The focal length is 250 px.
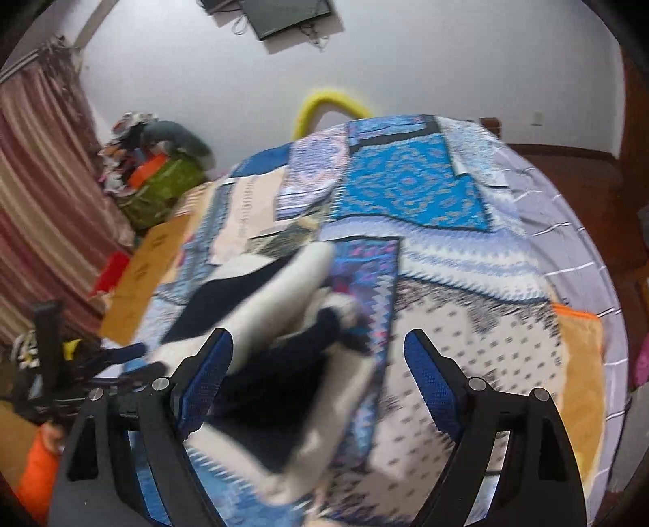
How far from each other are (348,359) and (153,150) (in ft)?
5.652

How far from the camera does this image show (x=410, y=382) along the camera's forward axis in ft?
0.706

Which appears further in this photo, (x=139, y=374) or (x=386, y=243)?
(x=386, y=243)

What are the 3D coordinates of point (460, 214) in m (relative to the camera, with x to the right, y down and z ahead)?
(0.221, -0.085, 0.336)

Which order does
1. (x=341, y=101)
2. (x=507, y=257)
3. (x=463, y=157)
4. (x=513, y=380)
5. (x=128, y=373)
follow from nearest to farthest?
(x=128, y=373), (x=513, y=380), (x=507, y=257), (x=463, y=157), (x=341, y=101)

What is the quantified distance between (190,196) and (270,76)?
789 mm

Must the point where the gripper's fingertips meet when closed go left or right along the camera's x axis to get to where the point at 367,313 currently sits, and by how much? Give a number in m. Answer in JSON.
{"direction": "right", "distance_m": 0.051}

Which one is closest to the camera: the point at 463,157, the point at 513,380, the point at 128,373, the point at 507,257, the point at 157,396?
the point at 157,396

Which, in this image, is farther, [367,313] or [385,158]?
[385,158]

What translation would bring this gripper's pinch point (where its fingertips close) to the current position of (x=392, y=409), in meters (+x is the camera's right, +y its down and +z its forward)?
(0.069, 0.094, 0.071)

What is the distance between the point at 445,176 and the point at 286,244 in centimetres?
31.2

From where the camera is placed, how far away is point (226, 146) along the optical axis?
4.768 ft

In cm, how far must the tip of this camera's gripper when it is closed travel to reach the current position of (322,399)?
9.3

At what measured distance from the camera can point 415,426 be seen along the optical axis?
0.609 feet

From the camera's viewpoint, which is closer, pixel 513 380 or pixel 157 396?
pixel 157 396

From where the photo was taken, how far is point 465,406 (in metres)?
0.061

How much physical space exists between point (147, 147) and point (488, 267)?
178.7 cm

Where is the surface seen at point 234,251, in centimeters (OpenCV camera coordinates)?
(-19.6, -4.4, 56.7)

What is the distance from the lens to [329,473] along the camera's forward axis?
6.27 inches

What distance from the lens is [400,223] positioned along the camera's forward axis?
337 millimetres

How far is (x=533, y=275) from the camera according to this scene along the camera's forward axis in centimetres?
23.7

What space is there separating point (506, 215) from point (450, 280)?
0.183 metres

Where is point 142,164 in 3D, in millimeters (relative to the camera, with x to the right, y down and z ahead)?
(-1100, -661, 1185)

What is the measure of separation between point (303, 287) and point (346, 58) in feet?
4.279

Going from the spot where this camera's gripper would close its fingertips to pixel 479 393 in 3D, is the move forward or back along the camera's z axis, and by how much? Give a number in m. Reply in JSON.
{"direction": "back", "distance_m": 0.067}

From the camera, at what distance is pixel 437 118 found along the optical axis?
18.75 inches

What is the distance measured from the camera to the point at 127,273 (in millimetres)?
770
